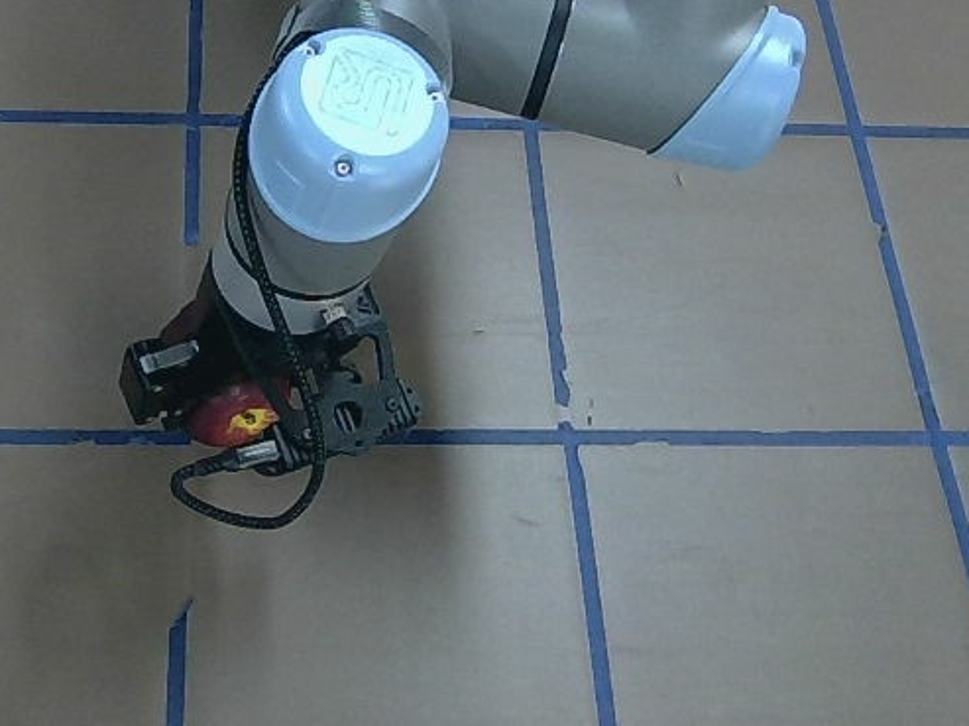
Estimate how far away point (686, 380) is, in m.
0.892
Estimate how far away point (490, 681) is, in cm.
79.0
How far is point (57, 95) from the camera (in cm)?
97.5
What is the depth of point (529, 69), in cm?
59.9
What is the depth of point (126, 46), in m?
0.999
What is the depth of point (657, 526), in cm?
83.8
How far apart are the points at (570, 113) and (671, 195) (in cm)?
37.4
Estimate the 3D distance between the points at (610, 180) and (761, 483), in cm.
23.0
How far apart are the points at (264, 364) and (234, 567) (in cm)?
20.8
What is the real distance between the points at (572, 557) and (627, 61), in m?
0.359
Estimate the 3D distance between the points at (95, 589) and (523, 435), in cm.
28.0
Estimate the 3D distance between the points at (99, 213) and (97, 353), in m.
0.106
